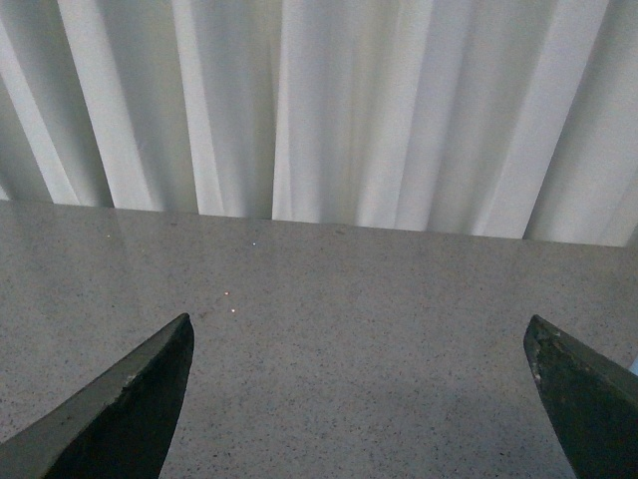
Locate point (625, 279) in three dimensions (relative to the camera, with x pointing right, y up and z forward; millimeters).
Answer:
(446, -50, 572)

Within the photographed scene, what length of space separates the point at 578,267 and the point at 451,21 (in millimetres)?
404

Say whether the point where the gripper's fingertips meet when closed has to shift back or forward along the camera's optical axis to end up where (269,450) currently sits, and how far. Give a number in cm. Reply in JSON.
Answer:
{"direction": "forward", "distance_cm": 24.0}

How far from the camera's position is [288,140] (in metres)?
0.609

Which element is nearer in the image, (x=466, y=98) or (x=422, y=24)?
(x=422, y=24)

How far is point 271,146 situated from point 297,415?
1.418 feet

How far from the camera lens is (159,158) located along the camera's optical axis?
67.5 cm

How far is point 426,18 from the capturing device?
0.492 meters

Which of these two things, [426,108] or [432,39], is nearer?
[432,39]

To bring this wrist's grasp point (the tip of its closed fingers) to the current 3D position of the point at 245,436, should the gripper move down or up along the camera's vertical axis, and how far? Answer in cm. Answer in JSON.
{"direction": "down", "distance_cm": 14.9}

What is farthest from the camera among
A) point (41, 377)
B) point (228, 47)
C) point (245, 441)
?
point (228, 47)

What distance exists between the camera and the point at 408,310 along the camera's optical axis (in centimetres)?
50.8

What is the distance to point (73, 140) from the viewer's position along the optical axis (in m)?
0.669

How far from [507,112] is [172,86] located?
49.7 centimetres

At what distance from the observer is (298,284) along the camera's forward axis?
552 mm

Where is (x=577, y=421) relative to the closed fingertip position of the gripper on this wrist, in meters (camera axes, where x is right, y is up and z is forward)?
(0.045, -0.016, -0.019)

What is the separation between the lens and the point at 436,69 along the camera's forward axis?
0.538 metres

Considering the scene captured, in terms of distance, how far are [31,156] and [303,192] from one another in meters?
0.496

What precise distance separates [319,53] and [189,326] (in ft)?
1.713

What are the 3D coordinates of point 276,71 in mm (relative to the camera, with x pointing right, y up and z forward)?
(-61, 253, 578)

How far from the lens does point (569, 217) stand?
0.645 m

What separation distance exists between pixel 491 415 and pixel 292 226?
43.8 cm

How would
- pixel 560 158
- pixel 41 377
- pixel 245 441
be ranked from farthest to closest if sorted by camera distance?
1. pixel 560 158
2. pixel 41 377
3. pixel 245 441

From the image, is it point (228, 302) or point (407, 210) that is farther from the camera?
point (407, 210)

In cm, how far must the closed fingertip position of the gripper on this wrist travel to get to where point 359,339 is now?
37.3

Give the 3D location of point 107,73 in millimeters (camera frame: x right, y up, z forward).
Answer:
(-306, 249, 570)

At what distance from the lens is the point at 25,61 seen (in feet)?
1.884
